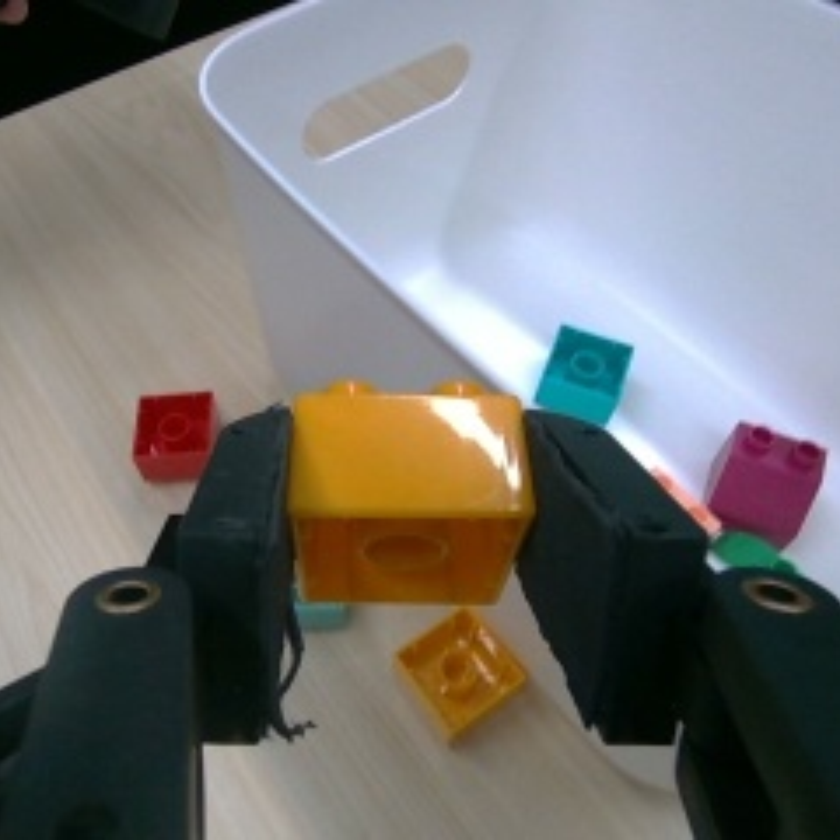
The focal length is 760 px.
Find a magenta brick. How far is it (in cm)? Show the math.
Location: (768, 481)
Endpoints: (748, 530), (781, 434)
Span in pixels = sqrt((781 - 748)^2 + (530 - 434)^2) = 102 px
Physical span ≈ 3.7 cm
Depth = focal length * physical span / span in pixels = 760 * 3.7 / 102 = 27.6 cm
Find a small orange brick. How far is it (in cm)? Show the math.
Location: (460, 670)
Endpoints: (422, 700), (502, 645)
Span in pixels = sqrt((502 - 422)^2 + (700 - 645)^2) = 97 px
Physical span ≈ 3.3 cm
Depth = focal length * physical span / span in pixels = 760 * 3.3 / 97 = 25.9 cm
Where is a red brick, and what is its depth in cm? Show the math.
Location: (173, 432)
Endpoints: (175, 393), (175, 481)
Span in pixels = 481 - 393 = 88 px
Physical span ≈ 3.7 cm
Depth = focal length * physical span / span in pixels = 760 * 3.7 / 88 = 32.0 cm
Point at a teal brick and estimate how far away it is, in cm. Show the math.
Location: (586, 372)
Endpoints: (548, 364), (621, 388)
Span in pixels = sqrt((621 - 548)^2 + (388 - 364)^2) = 77 px
Physical span ≈ 3.1 cm
Depth = focal length * physical span / span in pixels = 760 * 3.1 / 77 = 30.6 cm
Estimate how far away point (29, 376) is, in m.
0.358
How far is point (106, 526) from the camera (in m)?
0.311
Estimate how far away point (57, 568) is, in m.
0.301
